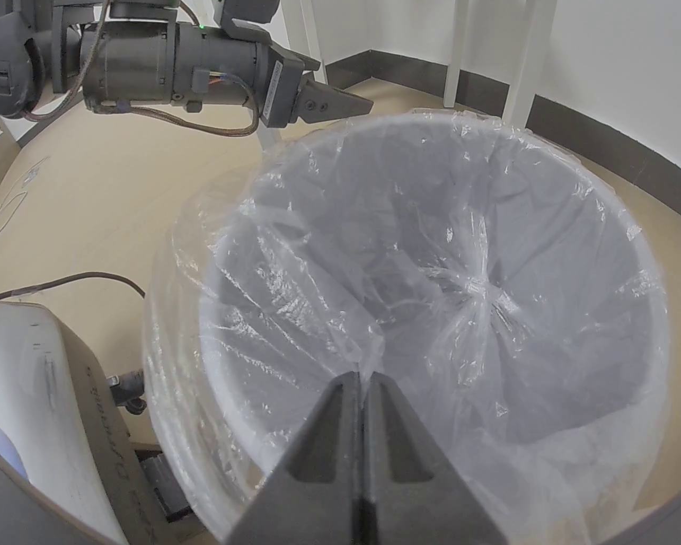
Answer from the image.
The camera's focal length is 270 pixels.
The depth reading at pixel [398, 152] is 6.7 inches.
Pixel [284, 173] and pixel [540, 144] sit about 6.2 inches from each other.
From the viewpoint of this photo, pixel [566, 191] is 5.1 inches away.
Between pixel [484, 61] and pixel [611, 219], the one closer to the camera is pixel [611, 219].
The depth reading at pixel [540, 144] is 5.2 inches.
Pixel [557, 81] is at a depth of 15.1 inches.
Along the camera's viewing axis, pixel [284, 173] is 5.9 inches out.
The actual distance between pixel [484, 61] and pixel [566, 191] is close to 23.3 inches.
